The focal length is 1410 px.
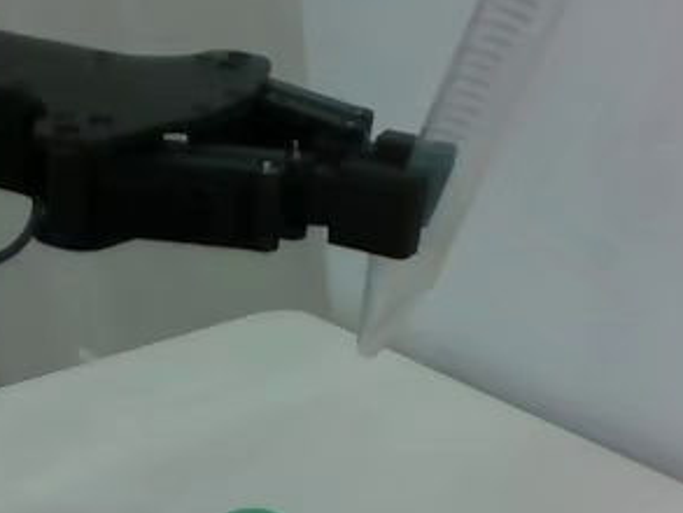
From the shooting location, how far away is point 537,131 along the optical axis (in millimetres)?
683

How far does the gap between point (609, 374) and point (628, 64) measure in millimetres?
150

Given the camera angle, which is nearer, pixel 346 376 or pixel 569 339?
pixel 569 339

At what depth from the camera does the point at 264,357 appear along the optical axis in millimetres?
830

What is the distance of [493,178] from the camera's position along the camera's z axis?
720 millimetres

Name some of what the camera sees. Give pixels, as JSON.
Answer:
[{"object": "green-capped test tube", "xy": [507, 24]}]

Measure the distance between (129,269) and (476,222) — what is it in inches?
37.83

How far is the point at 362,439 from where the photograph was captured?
713 mm

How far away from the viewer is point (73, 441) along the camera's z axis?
73.4 centimetres

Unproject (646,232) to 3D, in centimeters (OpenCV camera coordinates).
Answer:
(13.3, -1.0, 64.0)

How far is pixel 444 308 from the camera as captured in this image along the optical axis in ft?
2.578

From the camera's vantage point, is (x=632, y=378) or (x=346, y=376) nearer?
(x=632, y=378)

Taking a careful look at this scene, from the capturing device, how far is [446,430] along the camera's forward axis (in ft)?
2.358

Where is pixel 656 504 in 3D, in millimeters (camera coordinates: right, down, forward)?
(136, 109, 628)

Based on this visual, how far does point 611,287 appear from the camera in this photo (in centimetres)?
66.8

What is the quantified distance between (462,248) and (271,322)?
0.179 m

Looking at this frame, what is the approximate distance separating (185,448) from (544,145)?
0.234 m
